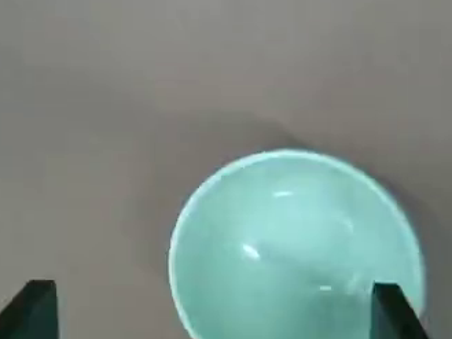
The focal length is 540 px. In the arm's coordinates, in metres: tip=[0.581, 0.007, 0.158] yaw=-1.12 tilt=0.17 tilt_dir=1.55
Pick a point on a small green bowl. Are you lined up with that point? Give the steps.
Small green bowl: pixel (285, 240)
Spot straight below the gripper: (275, 193)
Gap right in the image ≈ 0.005 m
Gap up in the image ≈ -0.028 m
Image right, in the arm's axes = (cos(yaw), sin(yaw)) = (cos(-1.12), sin(-1.12)) = (0.436, -0.900)
Image up, in the arm's axes = (-sin(yaw), cos(yaw)) = (0.900, 0.436)
Move = gap right * image right + gap up * image up = 0.005 * (0.436, -0.900) + (-0.028) * (0.900, 0.436) = (-0.023, -0.017) m
Target = tip + move = (0.581, 0.007) + (-0.023, -0.017) = (0.558, -0.010) m
Distance to move = sqrt((-0.023)^2 + (-0.017)^2) = 0.029 m
Lined up (within 0.02 m)? 0.029 >= 0.02, so no
